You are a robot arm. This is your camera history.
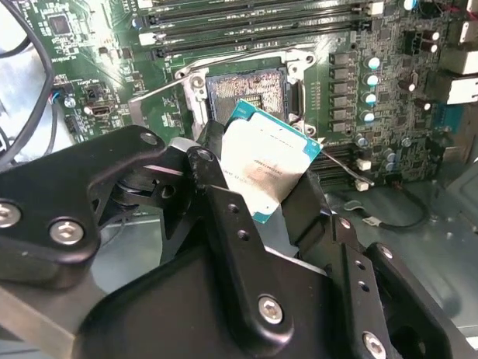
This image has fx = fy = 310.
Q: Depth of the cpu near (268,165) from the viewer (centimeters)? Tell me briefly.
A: It's roughly 15 cm from the lens.
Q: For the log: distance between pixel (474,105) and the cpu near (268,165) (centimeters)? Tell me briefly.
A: I get 18 cm.
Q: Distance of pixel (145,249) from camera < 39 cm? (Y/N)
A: Y
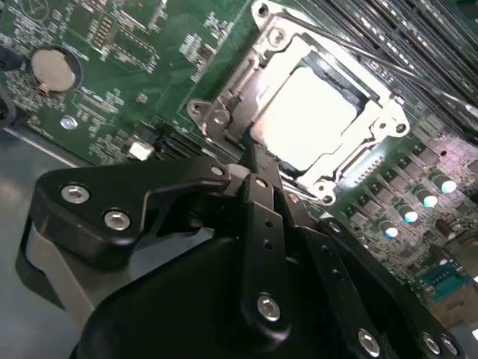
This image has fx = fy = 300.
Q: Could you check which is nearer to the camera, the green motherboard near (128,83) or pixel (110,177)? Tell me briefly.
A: Pixel (110,177), it seems.
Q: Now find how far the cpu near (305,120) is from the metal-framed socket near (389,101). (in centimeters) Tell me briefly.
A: They're about 4 cm apart.
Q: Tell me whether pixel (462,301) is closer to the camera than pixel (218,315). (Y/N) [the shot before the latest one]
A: N
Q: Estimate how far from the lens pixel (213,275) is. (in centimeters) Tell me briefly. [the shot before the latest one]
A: It's about 7 cm away.
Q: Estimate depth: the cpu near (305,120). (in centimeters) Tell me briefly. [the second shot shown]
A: That's 15 cm.
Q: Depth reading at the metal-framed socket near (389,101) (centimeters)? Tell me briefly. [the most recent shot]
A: Looks like 15 cm.
